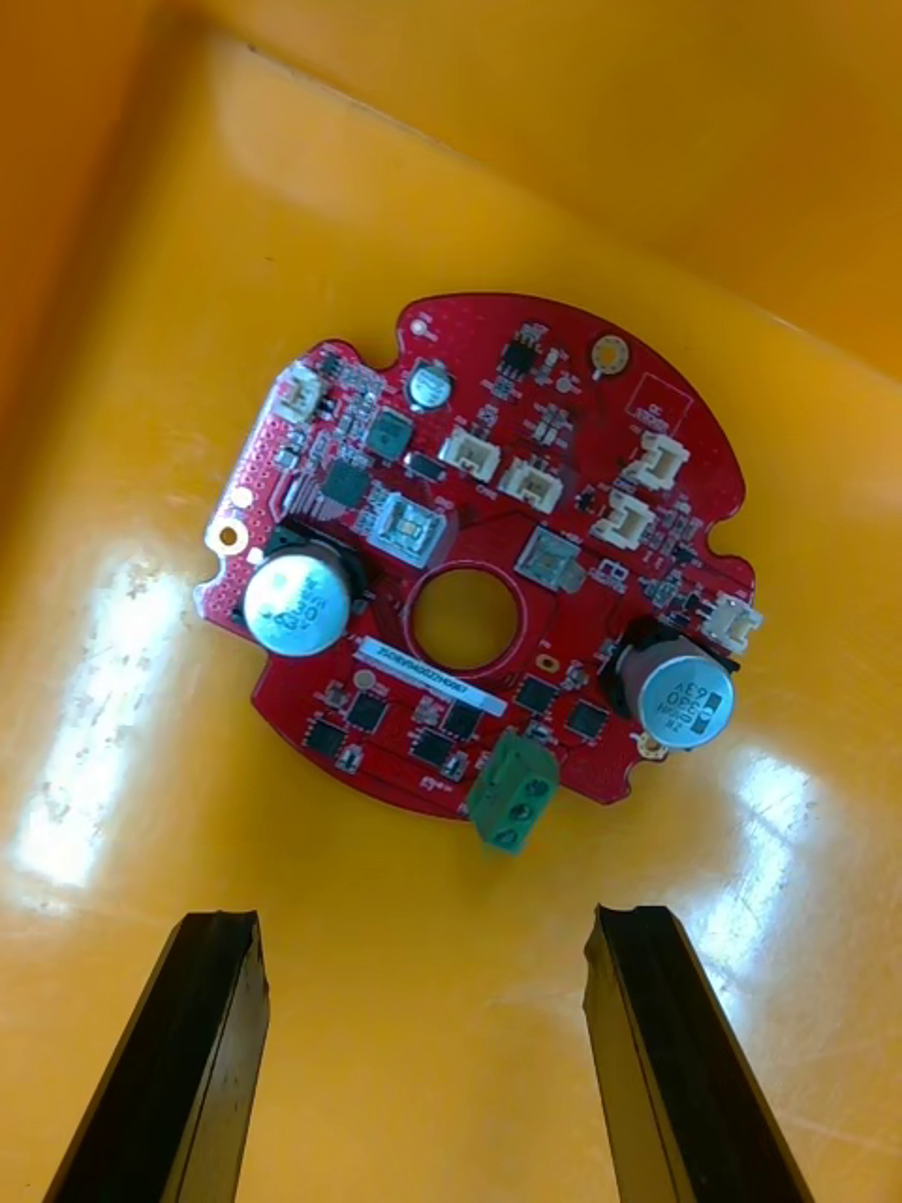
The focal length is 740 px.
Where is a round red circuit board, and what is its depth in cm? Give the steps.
Location: (480, 602)
Endpoints: (376, 797), (598, 318)
Apparent size = √((598 - 376)² + (797 - 318)²) = 528 px
Real size ≈ 9.1 cm
Distance = focal length × real size / apparent size = 740 × 9.1 / 528 = 12.8 cm
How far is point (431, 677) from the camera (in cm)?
12.9
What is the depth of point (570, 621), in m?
0.13
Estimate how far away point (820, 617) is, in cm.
14.5
